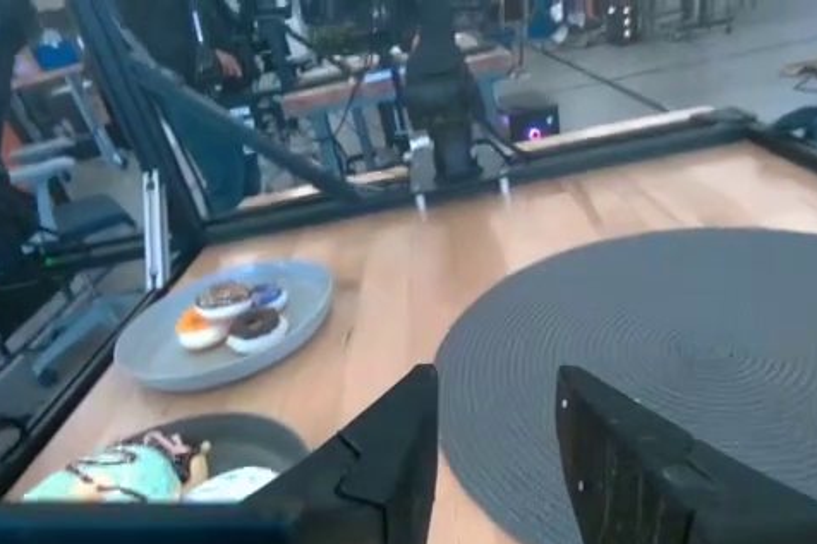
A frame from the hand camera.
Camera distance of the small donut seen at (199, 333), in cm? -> 47.5 centimeters
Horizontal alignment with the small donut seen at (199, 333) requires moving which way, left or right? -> left
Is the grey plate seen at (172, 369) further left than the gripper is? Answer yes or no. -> yes
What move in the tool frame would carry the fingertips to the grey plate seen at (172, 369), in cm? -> 24.1 centimeters left; 15.6 centimeters down; 32.2 centimeters forward
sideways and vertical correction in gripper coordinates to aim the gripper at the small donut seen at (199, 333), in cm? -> 22.2 centimeters left; 13.1 centimeters down
